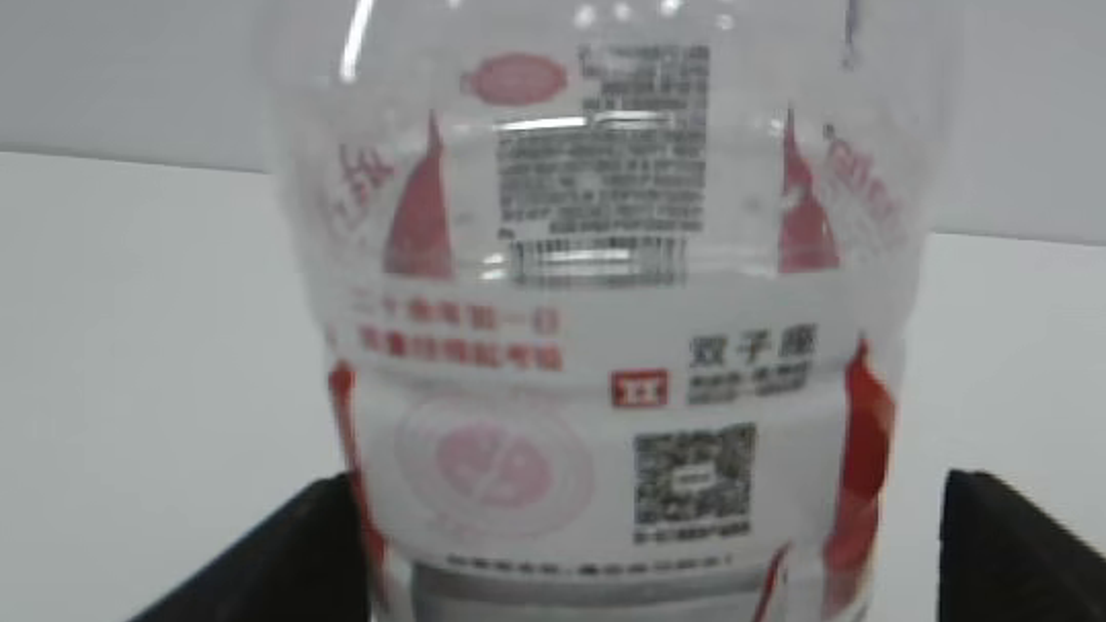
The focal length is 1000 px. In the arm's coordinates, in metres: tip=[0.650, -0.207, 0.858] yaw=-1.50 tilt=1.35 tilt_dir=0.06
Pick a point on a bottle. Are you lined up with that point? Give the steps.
Bottle: at (608, 130)
Where the gripper would land if lowered vertically: below the image
Gap right in the image ≈ -0.007 m
Gap up in the image ≈ 0.286 m
Image right, in the arm's axes = (cos(yaw), sin(yaw)) = (cos(-1.50), sin(-1.50)) = (0.071, -0.997)
Image up, in the arm's axes = (-sin(yaw), cos(yaw)) = (0.997, 0.071)
Move = gap right * image right + gap up * image up = -0.007 * (0.071, -0.997) + 0.286 * (0.997, 0.071) = (0.285, 0.027) m
Target = tip + move = (0.650, -0.207) + (0.285, 0.027) = (0.935, -0.180) m
Distance to move = sqrt(0.285^2 + 0.027^2) = 0.286 m
Lined up (within 0.02 m)? 0.286 >= 0.02, so no
